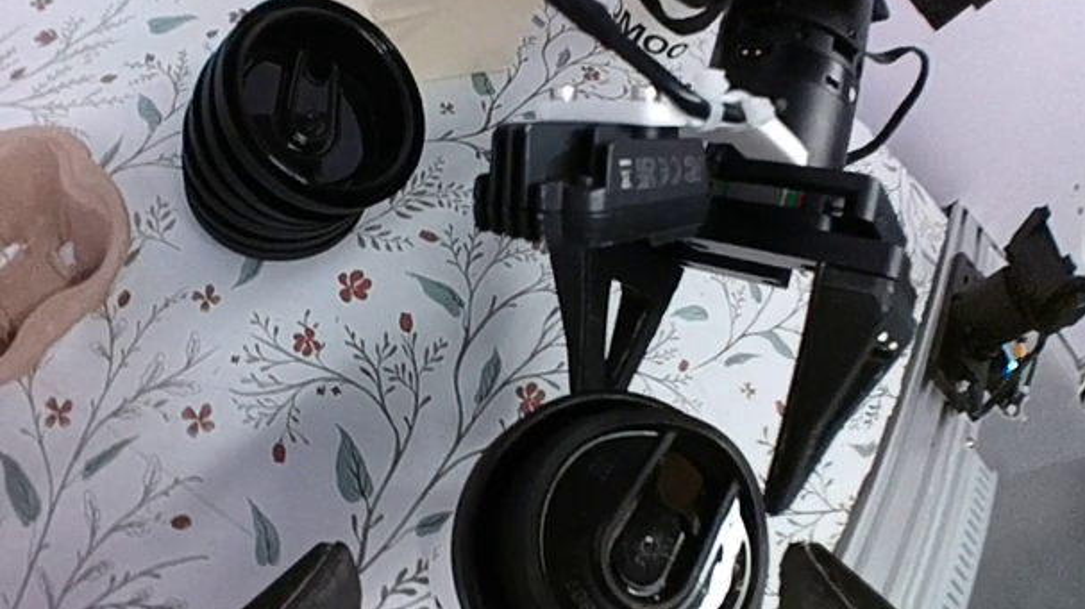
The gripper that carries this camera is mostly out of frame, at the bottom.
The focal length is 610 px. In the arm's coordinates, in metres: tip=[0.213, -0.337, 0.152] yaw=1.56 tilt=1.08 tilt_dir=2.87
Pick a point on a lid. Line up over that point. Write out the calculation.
Lid: pixel (612, 550)
Where the gripper would land: (494, 589)
Error right in the image ≈ 0.025 m
Error up in the image ≈ 0.009 m
Image right, in the arm's axes = (cos(yaw), sin(yaw)) = (cos(1.56), sin(1.56)) = (0.011, 1.000)
Image up, in the arm's axes = (-sin(yaw), cos(yaw)) = (-1.000, 0.011)
Move = error right × image right + error up × image up = 0.025 × (0.011, 1.000) + 0.009 × (-1.000, 0.011) = (-0.009, 0.025) m
New position = tip + move = (0.213, -0.337) + (-0.009, 0.025) = (0.204, -0.312) m
Length of the move = √((-0.009)² + 0.025²) = 0.027 m
Lined up to begin with (within 0.02 m)? 0.027 ≥ 0.02, so no
